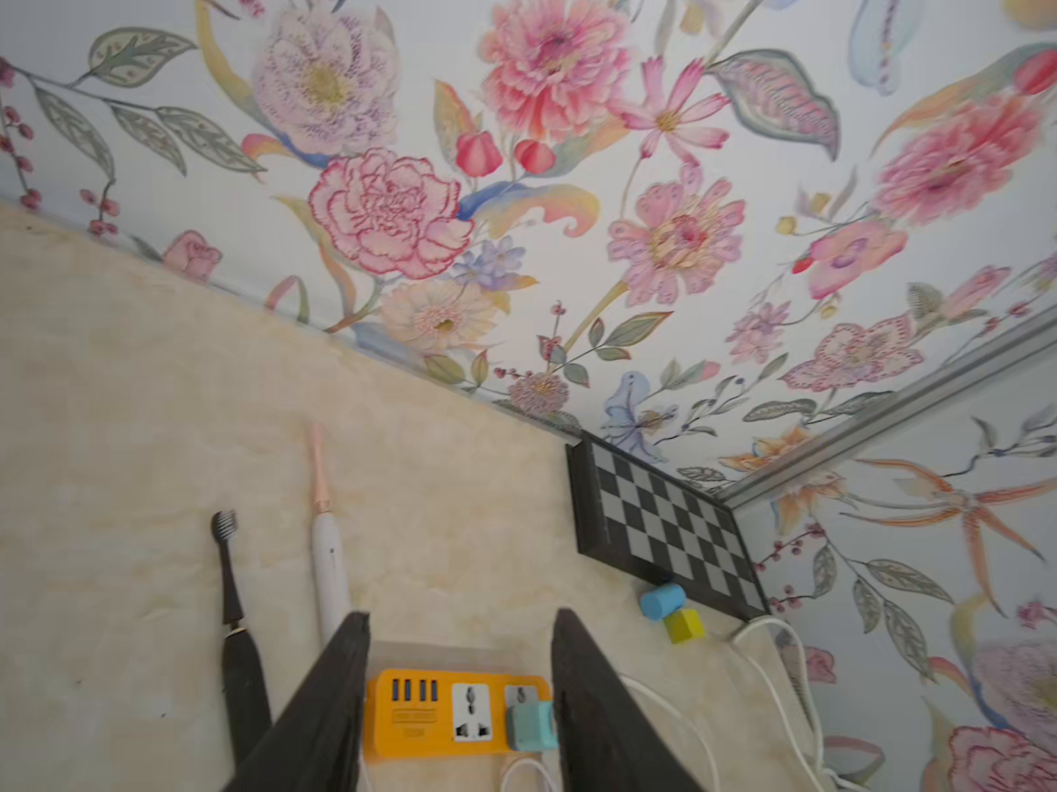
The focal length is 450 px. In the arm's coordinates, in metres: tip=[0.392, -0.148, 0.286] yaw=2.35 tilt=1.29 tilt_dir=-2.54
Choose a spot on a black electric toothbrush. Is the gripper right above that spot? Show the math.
Black electric toothbrush: at (242, 666)
Going straight down, the gripper lands at: (219, 774)
Gap right in the picture ~ -0.008 m, after correcting for the viewing angle (in raw pixels, the point is right of the landing spot)
Gap up in the picture ~ 0.047 m
Picture right, in the arm's axes = (cos(yaw), sin(yaw)) = (cos(2.35), sin(2.35)) = (-0.703, 0.711)
Picture up, in the arm's axes = (-sin(yaw), cos(yaw)) = (-0.711, -0.703)
Move = gap right * picture right + gap up * picture up = -0.008 * (-0.703, 0.711) + 0.047 * (-0.711, -0.703) = (-0.028, -0.039) m
Target = tip + move = (0.392, -0.148) + (-0.028, -0.039) = (0.364, -0.187) m
Length of the move = sqrt((-0.028)**2 + (-0.039)**2) = 0.048 m
Lined up (within 0.02 m)? 0.048 >= 0.02, so no
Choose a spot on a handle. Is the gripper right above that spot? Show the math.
Handle: at (234, 614)
Going straight down, the gripper lands at: (219, 774)
Gap right in the picture ~ -0.022 m, after correcting for the viewing angle (in raw pixels, the point is right of the landing spot)
Gap up in the picture ~ 0.078 m
Picture right, in the arm's axes = (cos(yaw), sin(yaw)) = (cos(2.35), sin(2.35)) = (-0.703, 0.711)
Picture up, in the arm's axes = (-sin(yaw), cos(yaw)) = (-0.711, -0.703)
Move = gap right * picture right + gap up * picture up = -0.022 * (-0.703, 0.711) + 0.078 * (-0.711, -0.703) = (-0.040, -0.070) m
Target = tip + move = (0.392, -0.148) + (-0.040, -0.070) = (0.352, -0.218) m
Length of the move = sqrt((-0.040)**2 + (-0.070)**2) = 0.081 m
Lined up (within 0.02 m)? 0.081 >= 0.02, so no
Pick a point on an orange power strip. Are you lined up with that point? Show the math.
Orange power strip: at (432, 713)
Going straight down, the gripper lands at: (219, 774)
Gap right in the picture ~ 0.126 m
Gap up in the picture ~ 0.035 m
Picture right, in the arm's axes = (cos(yaw), sin(yaw)) = (cos(2.35), sin(2.35)) = (-0.703, 0.711)
Picture up, in the arm's axes = (-sin(yaw), cos(yaw)) = (-0.711, -0.703)
Move = gap right * picture right + gap up * picture up = 0.126 * (-0.703, 0.711) + 0.035 * (-0.711, -0.703) = (-0.113, 0.065) m
Target = tip + move = (0.392, -0.148) + (-0.113, 0.065) = (0.279, -0.083) m
Length of the move = sqrt((-0.113)**2 + 0.065**2) = 0.130 m
Lined up (within 0.02 m)? 0.130 >= 0.02, so no
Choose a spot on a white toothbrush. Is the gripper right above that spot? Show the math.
White toothbrush: at (326, 540)
Going straight down, the gripper lands at: (219, 774)
Gap right in the picture ~ 0.027 m
Gap up in the picture ~ 0.137 m
Picture right, in the arm's axes = (cos(yaw), sin(yaw)) = (cos(2.35), sin(2.35)) = (-0.703, 0.711)
Picture up, in the arm's axes = (-sin(yaw), cos(yaw)) = (-0.711, -0.703)
Move = gap right * picture right + gap up * picture up = 0.027 * (-0.703, 0.711) + 0.137 * (-0.711, -0.703) = (-0.116, -0.077) m
Target = tip + move = (0.392, -0.148) + (-0.116, -0.077) = (0.276, -0.225) m
Length of the move = sqrt((-0.116)**2 + (-0.077)**2) = 0.139 m
Lined up (within 0.02 m)? 0.139 >= 0.02, so no
